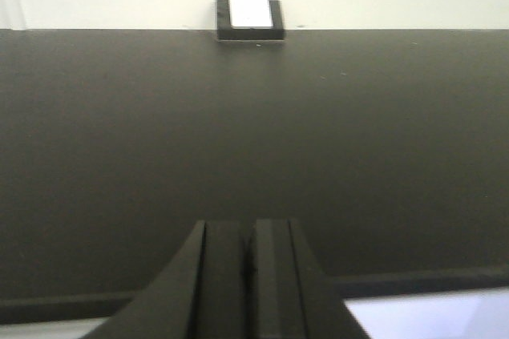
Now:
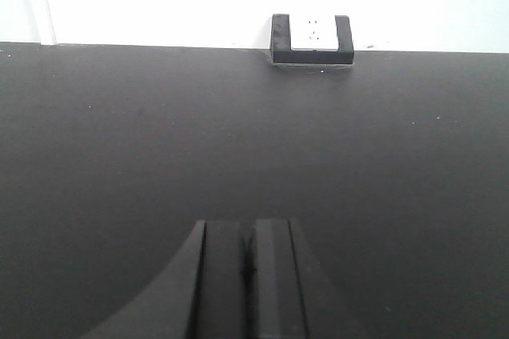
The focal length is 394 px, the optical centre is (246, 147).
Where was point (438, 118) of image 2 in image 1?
[343, 72]
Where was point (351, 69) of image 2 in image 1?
[284, 43]
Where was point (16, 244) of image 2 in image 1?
[16, 153]
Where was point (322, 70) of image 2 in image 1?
[259, 45]
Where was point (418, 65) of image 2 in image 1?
[336, 38]
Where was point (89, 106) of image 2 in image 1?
[61, 72]
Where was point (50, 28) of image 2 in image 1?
[21, 15]
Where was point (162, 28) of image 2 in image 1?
[120, 13]
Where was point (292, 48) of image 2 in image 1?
[233, 27]
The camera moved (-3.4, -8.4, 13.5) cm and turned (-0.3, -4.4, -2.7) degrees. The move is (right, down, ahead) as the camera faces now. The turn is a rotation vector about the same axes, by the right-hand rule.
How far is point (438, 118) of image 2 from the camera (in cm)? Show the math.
In image 1: (343, 72)
Lens distortion: small
With the camera's turn undone = (343, 72) rotated by (0.3, 4.4, 2.7) degrees = (379, 74)
Disparity in x = 379 - 438 = -59 px
Pixels from centre = 379 - 246 = 133 px
Depth = (focal length * move right - pixels from centre * move ahead) / disparity = (394 * (-3.4) - 133 * 13.5) / (-59) = (-1339.6 - 1795.5) / (-59) = -3135.1 / (-59) = 53.1 cm
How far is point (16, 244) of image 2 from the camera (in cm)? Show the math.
In image 1: (16, 153)
Lens distortion: small
With the camera's turn undone = (16, 153) rotated by (0.3, 4.4, 2.7) degrees = (55, 141)
Disparity in y = 141 - 244 = -103 px
Pixels from centre = 141 - 147 = -6 px
Depth = (focal length * move down - pixels from centre * move ahead) / disparity = (394 * (-8.4) - (-6) * 13.5) / (-103) = (-3309.6 - (-81)) / (-103) = -3228.6 / (-103) = 31.3 cm
